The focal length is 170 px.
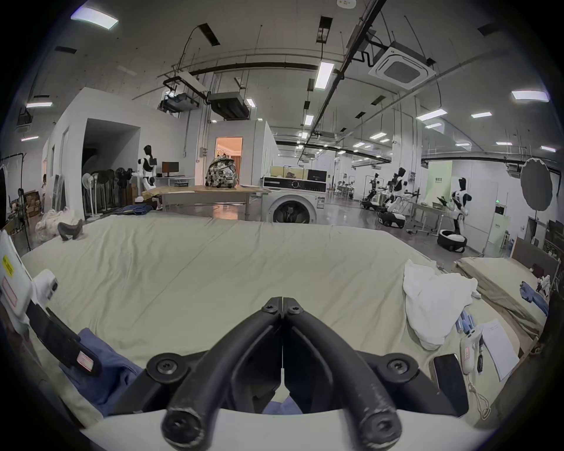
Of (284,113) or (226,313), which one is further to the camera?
(284,113)

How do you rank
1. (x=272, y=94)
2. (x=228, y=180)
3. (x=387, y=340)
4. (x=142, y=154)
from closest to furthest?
1. (x=387, y=340)
2. (x=228, y=180)
3. (x=142, y=154)
4. (x=272, y=94)

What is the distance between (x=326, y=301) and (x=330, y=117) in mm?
9224

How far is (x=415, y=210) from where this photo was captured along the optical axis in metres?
4.591

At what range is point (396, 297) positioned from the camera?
0.371 m

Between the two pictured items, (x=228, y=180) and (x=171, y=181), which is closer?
(x=228, y=180)

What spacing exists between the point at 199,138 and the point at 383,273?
22.449 feet

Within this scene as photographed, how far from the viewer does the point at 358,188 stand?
690.4cm

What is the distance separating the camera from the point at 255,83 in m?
5.309

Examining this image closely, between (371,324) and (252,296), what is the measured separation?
286 mm

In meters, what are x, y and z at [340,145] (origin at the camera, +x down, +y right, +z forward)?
(-3.907, 2.880, 7.235)

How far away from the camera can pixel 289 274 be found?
48.7cm

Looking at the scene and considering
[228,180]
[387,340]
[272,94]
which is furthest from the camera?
[272,94]

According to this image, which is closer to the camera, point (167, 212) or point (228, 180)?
point (167, 212)

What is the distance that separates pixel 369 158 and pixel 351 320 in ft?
26.753

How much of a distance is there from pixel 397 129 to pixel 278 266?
753.0 centimetres

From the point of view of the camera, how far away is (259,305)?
353 millimetres

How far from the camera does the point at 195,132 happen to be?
505.2 centimetres

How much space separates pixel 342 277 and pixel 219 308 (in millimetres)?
362

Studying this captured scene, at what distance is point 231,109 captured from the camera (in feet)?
15.341

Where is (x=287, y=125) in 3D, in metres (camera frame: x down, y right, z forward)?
(-5.031, 0.265, 7.416)

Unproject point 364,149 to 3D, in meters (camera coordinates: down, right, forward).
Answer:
(-3.754, 4.075, 6.996)

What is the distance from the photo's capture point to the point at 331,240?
30.91 inches
